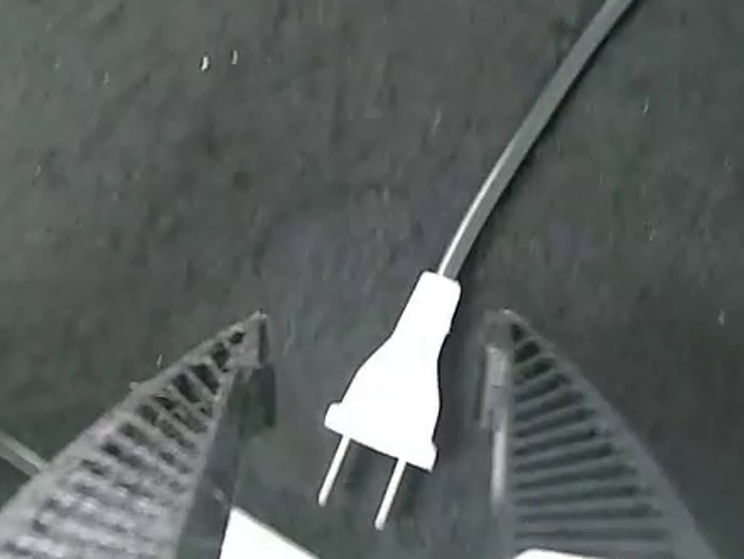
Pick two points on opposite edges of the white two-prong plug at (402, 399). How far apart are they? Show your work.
Real span ≈ 2.0 cm
Endpoints: (347, 391), (439, 405)
Apparent span = √((439 − 347)² + (405 − 391)²) = 93 px
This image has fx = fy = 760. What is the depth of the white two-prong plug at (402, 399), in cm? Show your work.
Depth = focal length × real span ÷ apparent span = 760 × 2.0 ÷ 93 = 16.3 cm
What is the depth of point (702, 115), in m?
0.17
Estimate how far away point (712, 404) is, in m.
0.16
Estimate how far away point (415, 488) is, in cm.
16.6
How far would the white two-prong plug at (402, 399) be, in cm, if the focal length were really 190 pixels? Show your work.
Depth = focal length × real span ÷ apparent span = 190 × 2.0 ÷ 93 = 4.1 cm
